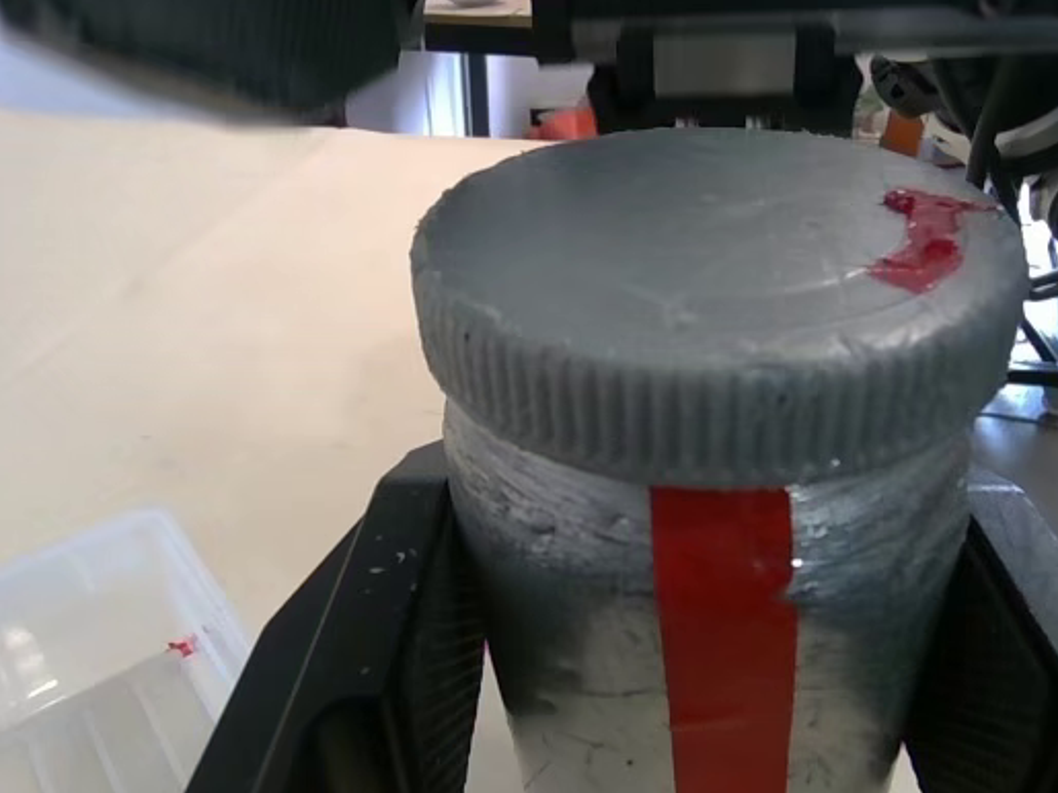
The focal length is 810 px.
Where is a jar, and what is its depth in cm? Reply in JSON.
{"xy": [713, 703], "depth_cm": 6.5}
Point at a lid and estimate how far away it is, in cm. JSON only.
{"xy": [713, 300], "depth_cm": 5.7}
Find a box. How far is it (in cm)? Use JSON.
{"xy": [74, 711], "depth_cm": 21.8}
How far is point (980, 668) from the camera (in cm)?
6.7
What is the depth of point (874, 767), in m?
0.076
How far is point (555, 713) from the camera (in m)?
0.072
